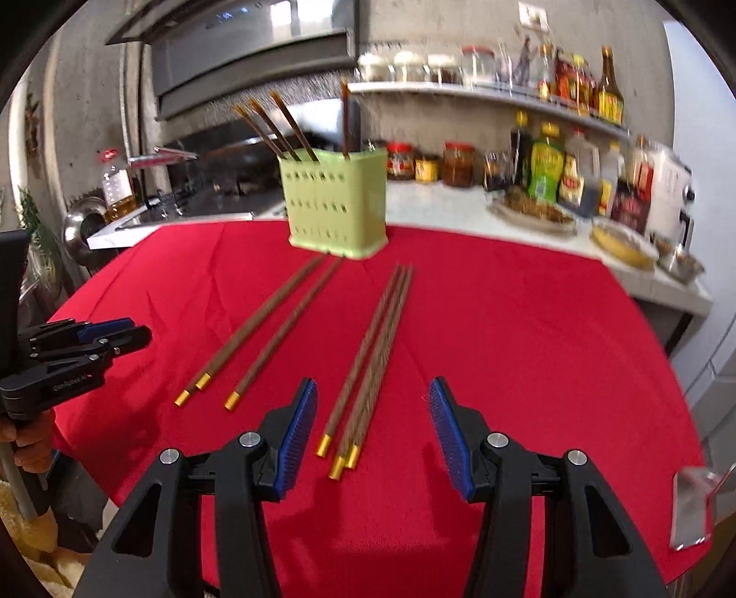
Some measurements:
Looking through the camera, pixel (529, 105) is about 47 cm away.
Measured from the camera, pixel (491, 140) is 66 cm away.
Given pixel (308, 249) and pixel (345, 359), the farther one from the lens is pixel (308, 249).
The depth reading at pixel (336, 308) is 29 cm.
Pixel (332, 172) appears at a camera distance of 31 cm.
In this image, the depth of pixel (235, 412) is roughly 19 cm.
